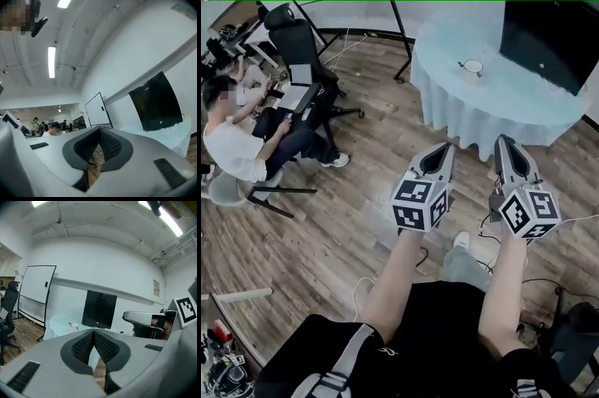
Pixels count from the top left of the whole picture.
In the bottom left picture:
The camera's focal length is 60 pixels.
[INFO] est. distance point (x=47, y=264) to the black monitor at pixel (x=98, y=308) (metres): 1.76
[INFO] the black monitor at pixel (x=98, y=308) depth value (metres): 0.72
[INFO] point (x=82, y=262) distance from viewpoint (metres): 1.21
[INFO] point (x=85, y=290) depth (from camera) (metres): 1.35
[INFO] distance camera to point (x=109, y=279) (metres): 1.29
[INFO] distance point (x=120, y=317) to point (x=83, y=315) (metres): 1.09
